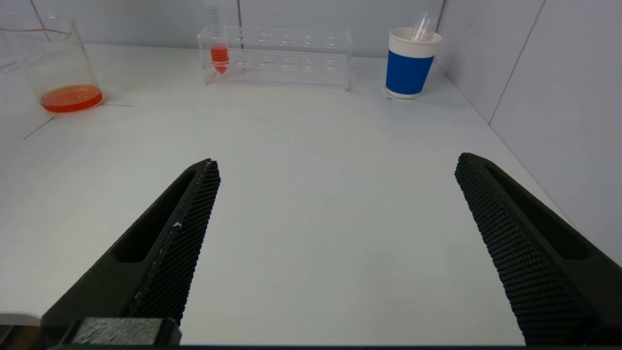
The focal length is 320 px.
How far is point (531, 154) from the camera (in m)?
0.36
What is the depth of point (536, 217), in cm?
9.2
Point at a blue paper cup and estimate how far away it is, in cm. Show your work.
Position in the image: (411, 54)
Opposite edges: (410, 98), (415, 41)
Span in the image = √((415 - 410)² + (98 - 41)²) = 57 px
True span ≈ 8.7 cm
Distance = focal length × true span / span in the image = 320 × 8.7 / 57 = 48.8 cm
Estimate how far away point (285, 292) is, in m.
0.23
